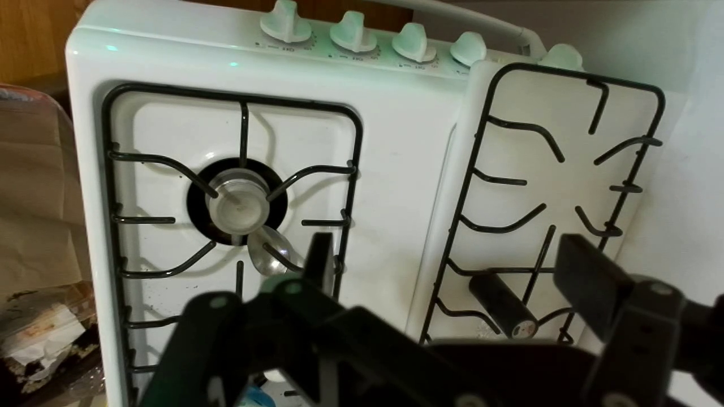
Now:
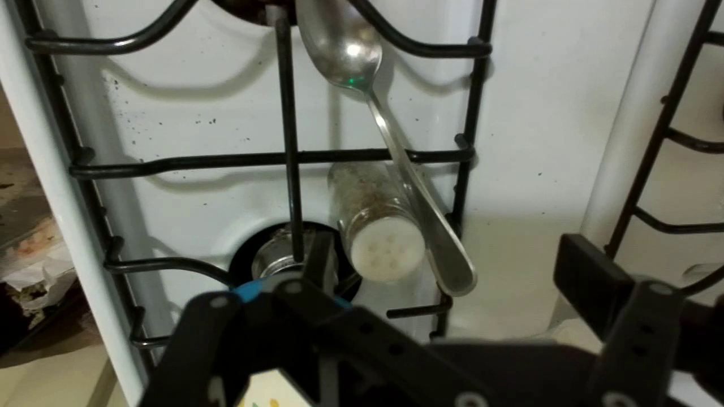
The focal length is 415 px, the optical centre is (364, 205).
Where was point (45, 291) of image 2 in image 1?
[42, 366]
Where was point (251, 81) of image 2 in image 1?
[220, 268]
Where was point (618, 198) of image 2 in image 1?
[418, 330]
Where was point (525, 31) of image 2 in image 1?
[362, 254]
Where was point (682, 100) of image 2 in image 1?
[444, 285]
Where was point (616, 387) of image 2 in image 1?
on the gripper
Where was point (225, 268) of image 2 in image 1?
hidden
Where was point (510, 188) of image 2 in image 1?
hidden
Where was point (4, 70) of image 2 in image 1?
[96, 273]
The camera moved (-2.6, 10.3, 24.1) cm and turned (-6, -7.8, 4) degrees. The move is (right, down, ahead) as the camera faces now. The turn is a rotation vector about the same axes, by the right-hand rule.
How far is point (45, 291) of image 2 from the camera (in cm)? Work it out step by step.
Match in image 1: (42, 366)
Lens distortion: small
With the camera's turn undone = (42, 366) rotated by (6, 7.8, -4) degrees = (142, 324)
Disparity in x = 142 - 45 = 97 px
Pixels from centre = 142 - 364 = -222 px
Depth = (focal length * move right - pixels from centre * move ahead) / disparity = (415 * (-2.6) - (-222) * 24.1) / 97 = (-1079 - (-5350.2)) / 97 = 4271.2 / 97 = 44.0 cm
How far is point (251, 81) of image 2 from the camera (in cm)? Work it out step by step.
Match in image 1: (220, 268)
Lens distortion: small
With the camera's turn undone = (220, 268) rotated by (6, 7.8, -4) degrees = (285, 230)
Disparity in y = 230 - 81 = 149 px
Pixels from centre = 230 - 205 = 25 px
Depth = (focal length * move down - pixels from centre * move ahead) / disparity = (415 * 10.3 - 25 * 24.1) / 149 = (4274.5 - 602.5) / 149 = 3672 / 149 = 24.6 cm
